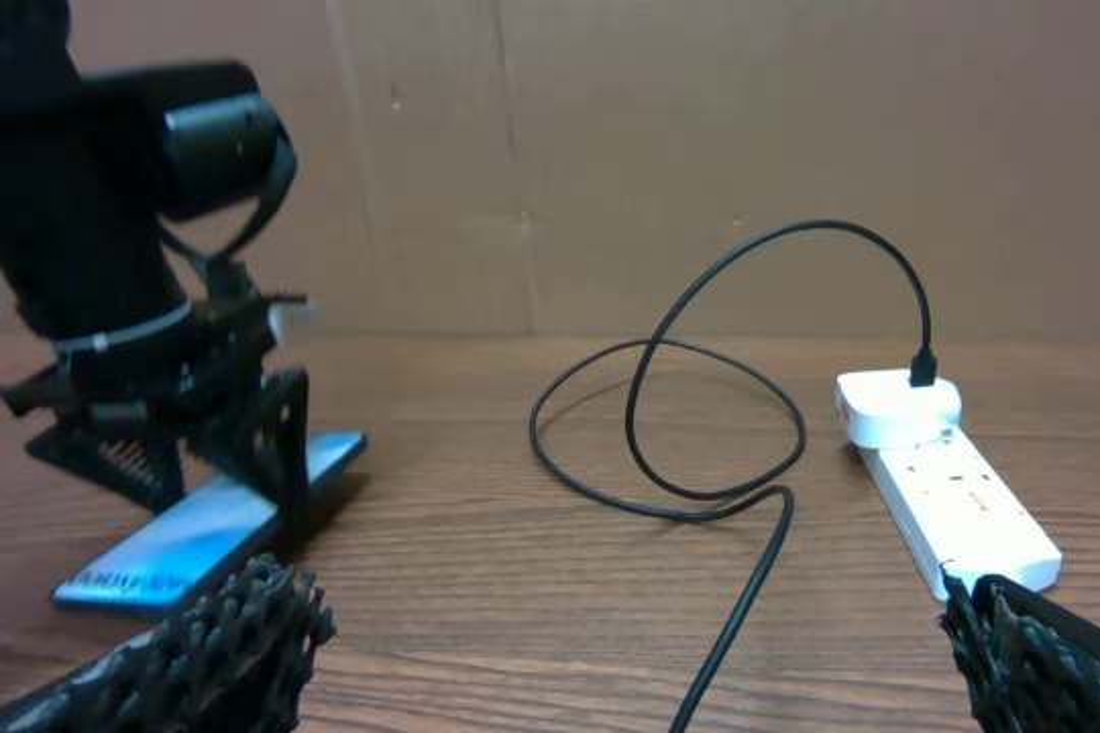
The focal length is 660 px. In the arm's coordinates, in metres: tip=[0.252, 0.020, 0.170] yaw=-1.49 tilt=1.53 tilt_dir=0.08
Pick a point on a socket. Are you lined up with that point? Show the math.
Socket: at (958, 499)
Where the gripper would land if lowered straight down: below the picture
Error right in the picture ≈ 0.162 m
Error up in the picture ≈ 0.215 m
Picture right, in the arm's axes = (cos(yaw), sin(yaw)) = (cos(-1.49), sin(-1.49)) = (0.081, -0.997)
Picture up, in the arm's axes = (-sin(yaw), cos(yaw)) = (0.997, 0.081)
Move = error right × picture right + error up × picture up = 0.162 × (0.081, -0.997) + 0.215 × (0.997, 0.081) = (0.227, -0.144) m
Goal = tip + move = (0.252, 0.020) + (0.227, -0.144) = (0.479, -0.124) m
Length of the move = √(0.227² + (-0.144)²) = 0.269 m
Lined up (within 0.02 m)? 0.269 ≥ 0.02, so no
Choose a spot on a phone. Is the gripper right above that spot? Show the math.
Phone: at (194, 538)
Where the gripper would land if lowered straight down: below the picture
Error right in the picture ≈ -0.236 m
Error up in the picture ≈ 0.191 m
Picture right, in the arm's axes = (cos(yaw), sin(yaw)) = (cos(-1.49), sin(-1.49)) = (0.081, -0.997)
Picture up, in the arm's axes = (-sin(yaw), cos(yaw)) = (0.997, 0.081)
Move = error right × picture right + error up × picture up = -0.236 × (0.081, -0.997) + 0.191 × (0.997, 0.081) = (0.171, 0.251) m
Goal = tip + move = (0.252, 0.020) + (0.171, 0.251) = (0.423, 0.271) m
Length of the move = √(0.171² + 0.251²) = 0.304 m
Lined up (within 0.02 m)? 0.304 ≥ 0.02, so no
